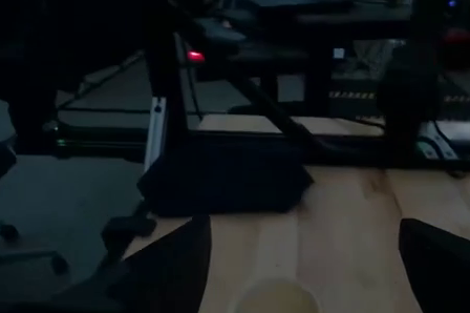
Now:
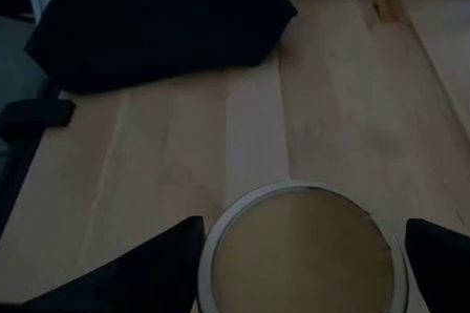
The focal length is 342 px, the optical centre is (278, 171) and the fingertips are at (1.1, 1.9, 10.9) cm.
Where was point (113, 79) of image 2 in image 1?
[186, 209]
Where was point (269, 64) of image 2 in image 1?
[291, 213]
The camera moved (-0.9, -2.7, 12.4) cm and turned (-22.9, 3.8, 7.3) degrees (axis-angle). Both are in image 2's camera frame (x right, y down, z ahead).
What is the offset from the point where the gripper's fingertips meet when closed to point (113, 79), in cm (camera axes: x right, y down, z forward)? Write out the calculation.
Same point in image 1: (186, 209)
Lens distortion: small
Corrected for the turn = (186, 209) rotated by (22.9, -3.8, -7.3) degrees = (155, 83)
Disparity in x = 155 - 113 = 42 px
Pixels from centre = 155 - 278 = -123 px
Depth = (focal length * move right - pixels from centre * move ahead) / disparity = (342 * (-0.9) - (-123) * 12.4) / 42 = (-307.8 - (-1525.2)) / 42 = 1217.4 / 42 = 29.0 cm
Right of the camera = (x - centre x) * depth / focal length = (113 - 278) * 29.0 / 342 = -14.0 cm
Down from the camera = (y - centre y) * depth / focal length = (79 - 171) * 29.0 / 342 = -7.8 cm
From the fingertips = (right, down, depth) - fingertips = (-14.0, -7.8, 29.0) - (1.1, 1.9, 10.9) = (-15.1, -9.7, 18.1) cm
Would the fingertips close on that exact spot? no
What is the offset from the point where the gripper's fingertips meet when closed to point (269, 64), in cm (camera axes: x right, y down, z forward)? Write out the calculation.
Same point in image 1: (291, 213)
Lens distortion: small
Corrected for the turn = (291, 213) rotated by (22.9, -3.8, -7.3) degrees = (265, 73)
Disparity in y = 73 - 64 = 9 px, too small to triangulate
Depth ~ 31.5 cm
Right of the camera = (x - centre x) * depth / focal length = (269 - 278) * 31.5 / 342 = -0.8 cm
Down from the camera = (y - centre y) * depth / focal length = (64 - 171) * 31.5 / 342 = -9.9 cm
From the fingertips = (right, down, depth) - fingertips = (-0.8, -9.9, 31.5) - (1.1, 1.9, 10.9) = (-1.9, -11.8, 20.6) cm
Would the fingertips close on that exact spot? no
